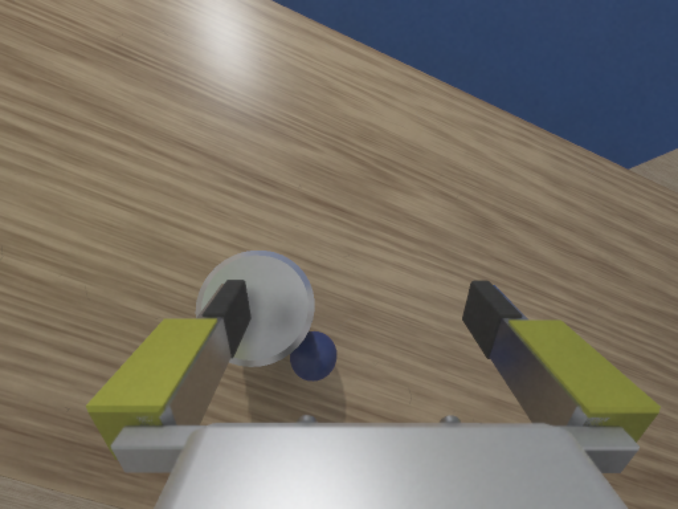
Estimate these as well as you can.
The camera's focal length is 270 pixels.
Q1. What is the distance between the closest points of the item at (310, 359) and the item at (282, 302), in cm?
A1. 0.5 cm.

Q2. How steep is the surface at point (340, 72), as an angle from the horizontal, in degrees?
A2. 0 deg.

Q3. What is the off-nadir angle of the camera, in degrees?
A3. 16 deg.

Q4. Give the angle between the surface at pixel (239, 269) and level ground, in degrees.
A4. 0 deg.

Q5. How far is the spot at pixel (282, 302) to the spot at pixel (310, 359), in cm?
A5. 9.4 cm.

